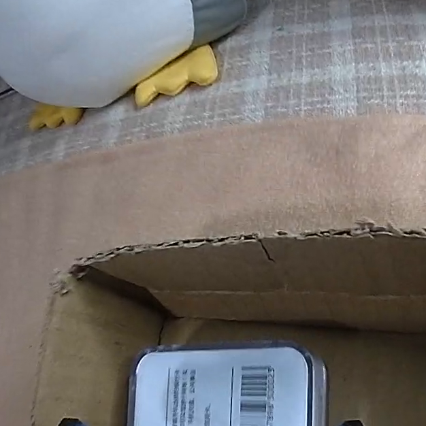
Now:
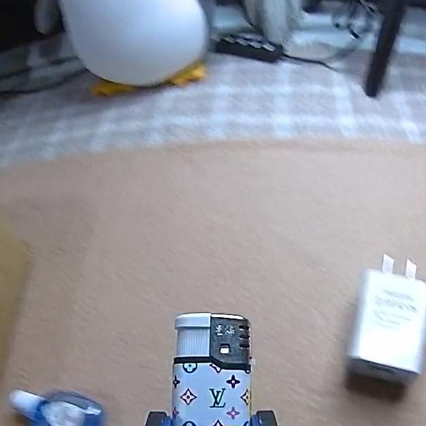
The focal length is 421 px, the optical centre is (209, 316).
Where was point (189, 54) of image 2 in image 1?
out of view
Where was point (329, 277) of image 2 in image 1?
out of view
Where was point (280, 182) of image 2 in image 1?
out of view
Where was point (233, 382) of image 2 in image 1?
out of view
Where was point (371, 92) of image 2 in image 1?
out of view
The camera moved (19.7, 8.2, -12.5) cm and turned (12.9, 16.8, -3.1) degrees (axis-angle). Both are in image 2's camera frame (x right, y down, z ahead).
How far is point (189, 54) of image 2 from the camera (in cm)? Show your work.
Same point in image 1: out of view, so can't triangulate
Depth by eye ≈ 30.2 cm
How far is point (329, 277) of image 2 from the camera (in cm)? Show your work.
Same point in image 1: out of view, so can't triangulate
Depth by eye ≈ 22.3 cm
